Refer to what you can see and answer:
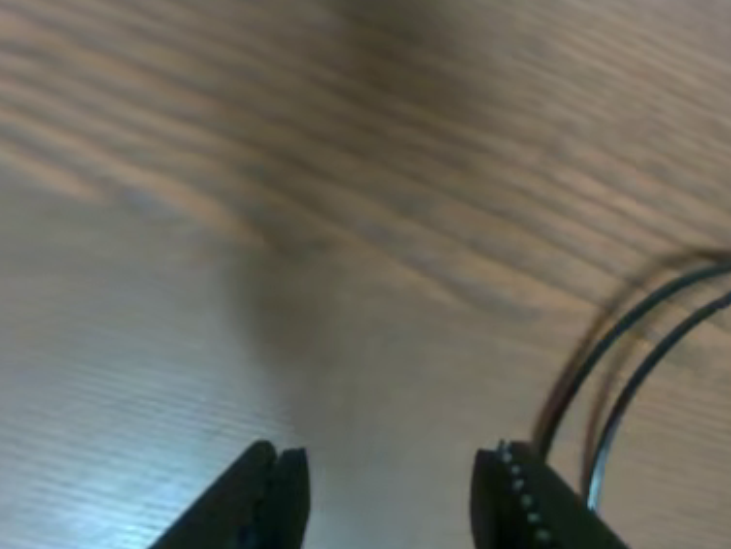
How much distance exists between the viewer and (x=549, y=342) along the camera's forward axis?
0.245 meters

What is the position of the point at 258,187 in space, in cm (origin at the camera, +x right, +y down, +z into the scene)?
(-3.8, -3.2, 22.9)

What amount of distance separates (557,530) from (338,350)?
166mm

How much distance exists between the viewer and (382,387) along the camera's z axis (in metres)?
0.232

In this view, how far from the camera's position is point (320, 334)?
23.0 cm

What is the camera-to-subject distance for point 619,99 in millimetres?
258

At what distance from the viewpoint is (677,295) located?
256 millimetres

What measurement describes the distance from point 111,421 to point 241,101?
0.394ft

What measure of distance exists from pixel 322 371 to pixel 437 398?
4.4 cm

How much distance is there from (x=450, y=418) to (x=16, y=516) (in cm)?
14.9

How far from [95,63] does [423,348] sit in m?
0.155

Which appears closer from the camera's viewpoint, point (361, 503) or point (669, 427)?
point (361, 503)

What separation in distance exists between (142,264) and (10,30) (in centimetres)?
9.3

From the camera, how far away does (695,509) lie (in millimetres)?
252

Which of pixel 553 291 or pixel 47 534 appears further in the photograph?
pixel 553 291

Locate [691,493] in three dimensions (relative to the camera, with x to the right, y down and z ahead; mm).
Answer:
(133, 89, 252)

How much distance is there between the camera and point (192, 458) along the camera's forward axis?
0.719 feet

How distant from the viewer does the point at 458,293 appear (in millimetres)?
240

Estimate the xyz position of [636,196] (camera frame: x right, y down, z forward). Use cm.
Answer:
(11.3, -3.2, 25.7)

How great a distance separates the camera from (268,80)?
9.15 inches
